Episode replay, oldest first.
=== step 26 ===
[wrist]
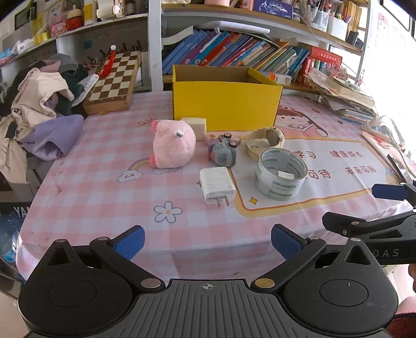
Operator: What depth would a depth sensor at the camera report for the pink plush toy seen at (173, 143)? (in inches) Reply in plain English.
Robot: 11.2 in from the camera.
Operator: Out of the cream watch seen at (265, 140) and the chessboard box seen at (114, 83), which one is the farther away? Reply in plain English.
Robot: That would be the chessboard box.
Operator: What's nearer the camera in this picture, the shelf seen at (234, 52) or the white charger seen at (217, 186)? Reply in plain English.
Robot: The white charger, it seems.
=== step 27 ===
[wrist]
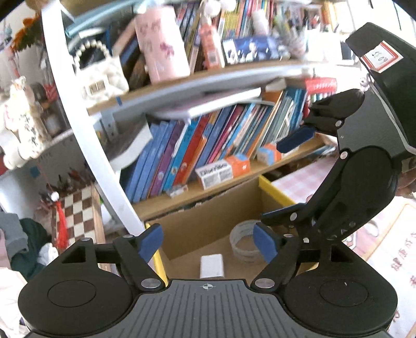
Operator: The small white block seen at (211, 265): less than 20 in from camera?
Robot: Yes
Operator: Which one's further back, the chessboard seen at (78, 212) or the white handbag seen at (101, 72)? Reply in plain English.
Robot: Looks like the chessboard.
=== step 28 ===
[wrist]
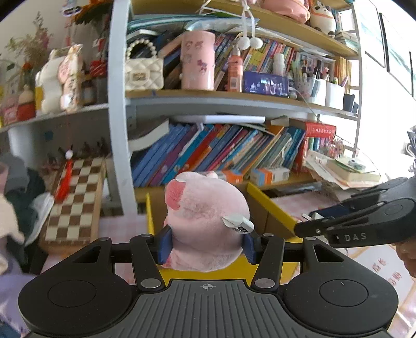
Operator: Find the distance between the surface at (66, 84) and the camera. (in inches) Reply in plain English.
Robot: Estimated at 12.4 in.
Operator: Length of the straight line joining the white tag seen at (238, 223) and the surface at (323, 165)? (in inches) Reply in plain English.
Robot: Around 26.6 in, point to point.
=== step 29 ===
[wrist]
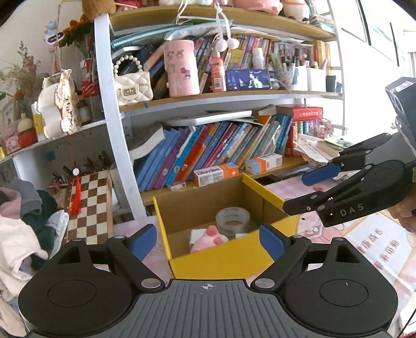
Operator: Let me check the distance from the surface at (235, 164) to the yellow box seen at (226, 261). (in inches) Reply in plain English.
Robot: Approximately 18.1 in.
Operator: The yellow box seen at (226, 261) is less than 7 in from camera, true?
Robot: No
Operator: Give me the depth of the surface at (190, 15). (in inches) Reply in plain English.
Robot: 16.7 in, roughly.
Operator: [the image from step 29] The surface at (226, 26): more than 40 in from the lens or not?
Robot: No
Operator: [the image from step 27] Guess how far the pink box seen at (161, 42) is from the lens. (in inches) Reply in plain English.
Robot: I'd say 11.4 in.
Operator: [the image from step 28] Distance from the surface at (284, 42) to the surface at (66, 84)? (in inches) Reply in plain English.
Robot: Roughly 26.5 in in a straight line.
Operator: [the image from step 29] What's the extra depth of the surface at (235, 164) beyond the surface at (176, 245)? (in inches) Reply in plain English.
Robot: by 10.1 in
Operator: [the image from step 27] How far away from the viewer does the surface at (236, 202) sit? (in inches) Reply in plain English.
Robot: Depth: 14.8 in.
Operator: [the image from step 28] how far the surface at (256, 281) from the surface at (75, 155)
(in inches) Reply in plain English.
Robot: They're about 30.5 in apart.
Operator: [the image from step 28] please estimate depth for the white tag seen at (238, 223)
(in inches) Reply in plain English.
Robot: Roughly 4.3 in.
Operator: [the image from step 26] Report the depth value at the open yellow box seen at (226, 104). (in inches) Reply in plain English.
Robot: 15.1 in, roughly.
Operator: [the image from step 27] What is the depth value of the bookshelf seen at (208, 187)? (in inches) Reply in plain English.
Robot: About 20.1 in from the camera.
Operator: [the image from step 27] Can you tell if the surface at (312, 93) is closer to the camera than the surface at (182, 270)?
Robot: No
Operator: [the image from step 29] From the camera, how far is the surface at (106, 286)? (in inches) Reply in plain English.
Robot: I'd estimate 2.1 in.
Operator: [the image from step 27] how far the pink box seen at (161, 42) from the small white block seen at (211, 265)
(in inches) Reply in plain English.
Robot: 16.8 in
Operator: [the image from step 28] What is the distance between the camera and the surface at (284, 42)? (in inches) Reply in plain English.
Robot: Approximately 20.2 in.
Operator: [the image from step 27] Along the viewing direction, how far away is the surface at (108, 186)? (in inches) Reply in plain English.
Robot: The surface at (108, 186) sits about 15.2 in away.
